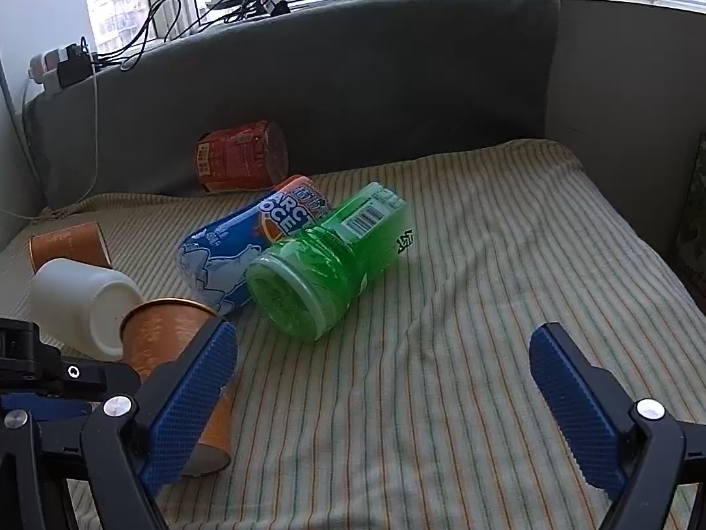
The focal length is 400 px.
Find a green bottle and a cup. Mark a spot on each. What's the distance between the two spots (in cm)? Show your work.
Green bottle: pixel (310, 275), depth ≈ 22.9 cm
Cup: pixel (79, 305), depth ≈ 21.8 cm
Difference across the image ≈ 17.3 cm
Depth difference = 22.9 - 21.8 = 1.1 cm
Straight-line distance = √(difference across the image² + depth difference²) = √(17.3² + 1.1²) = 17.3 cm
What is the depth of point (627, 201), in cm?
54.5
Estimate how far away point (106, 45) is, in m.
0.840
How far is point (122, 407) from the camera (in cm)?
6.6
